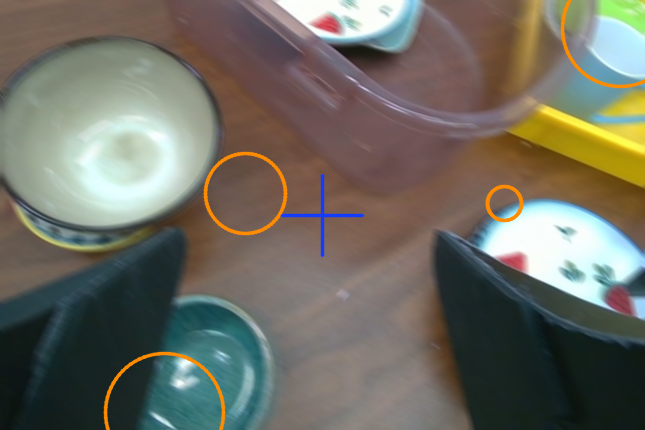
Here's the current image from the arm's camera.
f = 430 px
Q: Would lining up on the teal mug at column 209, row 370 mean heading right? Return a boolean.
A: False
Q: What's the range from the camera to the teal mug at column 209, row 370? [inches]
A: 11.9 inches.
